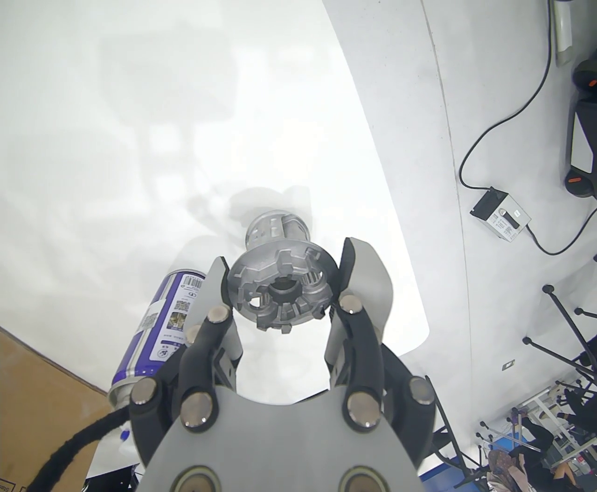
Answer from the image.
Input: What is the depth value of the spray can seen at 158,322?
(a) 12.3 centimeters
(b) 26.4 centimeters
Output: (a) 12.3 centimeters
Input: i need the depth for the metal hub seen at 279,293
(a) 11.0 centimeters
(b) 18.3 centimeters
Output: (a) 11.0 centimeters
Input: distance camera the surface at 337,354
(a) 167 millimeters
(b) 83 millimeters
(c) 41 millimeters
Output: (b) 83 millimeters
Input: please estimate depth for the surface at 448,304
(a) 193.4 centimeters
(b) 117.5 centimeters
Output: (b) 117.5 centimeters
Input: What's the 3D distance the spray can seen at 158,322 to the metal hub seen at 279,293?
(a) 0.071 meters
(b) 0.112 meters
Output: (a) 0.071 meters
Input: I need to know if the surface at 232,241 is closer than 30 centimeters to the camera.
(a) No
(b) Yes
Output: (b) Yes
